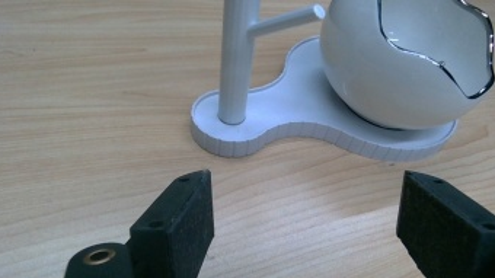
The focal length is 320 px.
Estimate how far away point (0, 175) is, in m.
0.184
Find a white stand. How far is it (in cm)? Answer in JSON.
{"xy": [293, 108], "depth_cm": 25.2}
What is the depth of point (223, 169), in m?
0.219
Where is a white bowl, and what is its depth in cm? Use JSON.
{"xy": [418, 95], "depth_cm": 19.9}
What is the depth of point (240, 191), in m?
0.211
